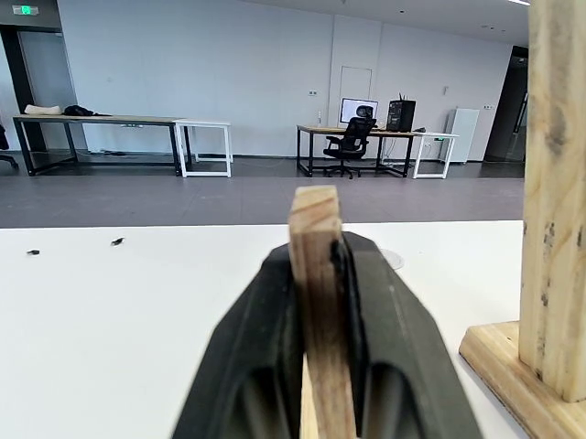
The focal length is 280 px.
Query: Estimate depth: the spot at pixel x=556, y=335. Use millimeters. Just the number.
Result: 153
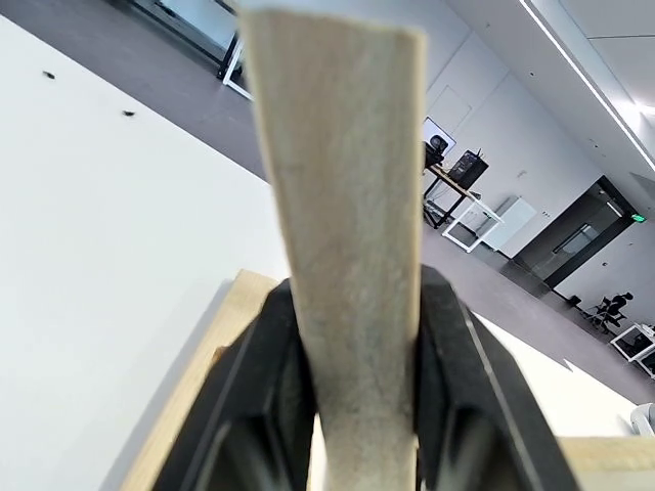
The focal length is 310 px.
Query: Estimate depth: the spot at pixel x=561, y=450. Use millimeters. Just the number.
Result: 47
